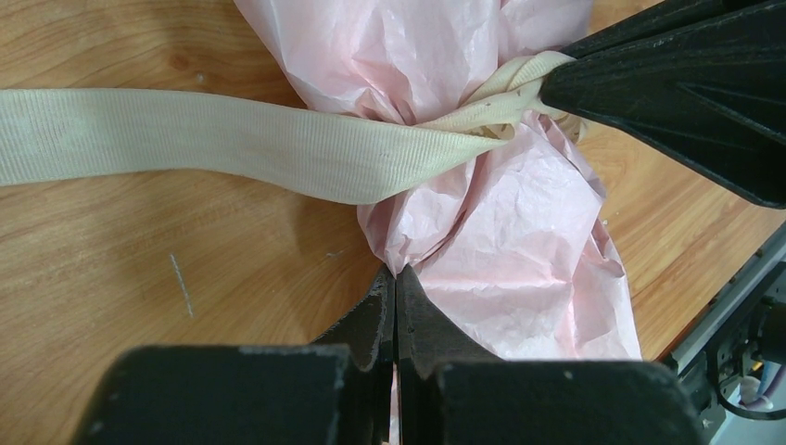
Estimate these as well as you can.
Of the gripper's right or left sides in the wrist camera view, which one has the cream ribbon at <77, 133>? Left
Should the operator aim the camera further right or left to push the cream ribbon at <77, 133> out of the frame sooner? Right
